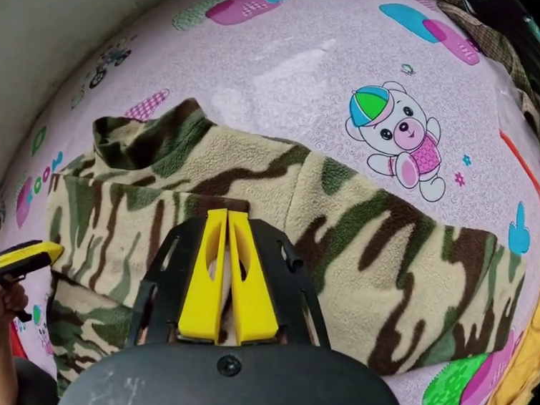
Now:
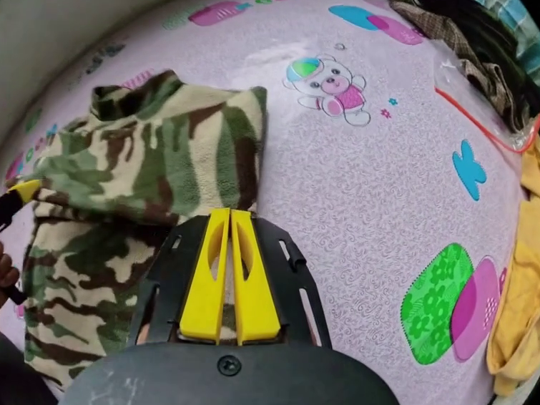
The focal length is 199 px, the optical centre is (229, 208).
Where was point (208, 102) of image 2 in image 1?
[249, 158]
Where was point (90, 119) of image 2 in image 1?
[96, 160]
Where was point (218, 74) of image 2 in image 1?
[257, 105]
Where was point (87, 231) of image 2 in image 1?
[112, 306]
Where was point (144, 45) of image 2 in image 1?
[155, 52]
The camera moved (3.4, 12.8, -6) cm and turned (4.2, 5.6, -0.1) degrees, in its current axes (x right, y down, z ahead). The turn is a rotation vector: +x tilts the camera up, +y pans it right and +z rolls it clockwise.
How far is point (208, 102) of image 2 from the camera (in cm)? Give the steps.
Match in image 1: (249, 158)
Lens distortion: too large to triangulate
Depth by eye ≈ 29.1 cm
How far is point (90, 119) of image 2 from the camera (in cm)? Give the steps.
Match in image 1: (96, 160)
Lens distortion: too large to triangulate
Depth by eye ≈ 34.6 cm
